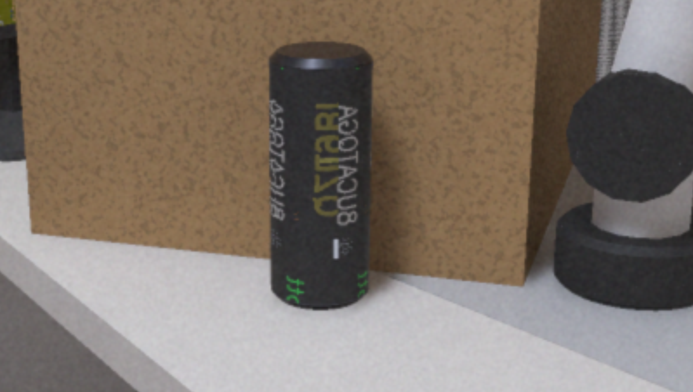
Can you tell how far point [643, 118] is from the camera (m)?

The distance from the camera to point [643, 118] is 0.676 m.

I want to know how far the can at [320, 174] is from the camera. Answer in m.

Looking through the camera, the can at [320, 174] is about 0.671 m away.

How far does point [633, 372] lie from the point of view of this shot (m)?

Point [633, 372] has a depth from the camera of 0.630 m.

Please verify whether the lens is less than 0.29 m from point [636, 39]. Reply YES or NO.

NO.

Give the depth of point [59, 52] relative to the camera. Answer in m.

From the viewpoint of this photo, point [59, 52] is 0.764 m away.

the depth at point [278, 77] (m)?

In camera coordinates, point [278, 77] has a depth of 0.666 m.

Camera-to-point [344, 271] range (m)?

Point [344, 271] is at a depth of 0.691 m.

